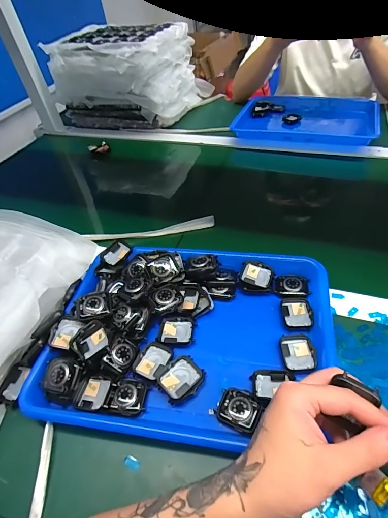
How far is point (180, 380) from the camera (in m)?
0.331
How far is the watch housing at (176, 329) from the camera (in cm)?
38.3
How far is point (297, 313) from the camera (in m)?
0.390
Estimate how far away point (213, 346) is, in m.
0.348
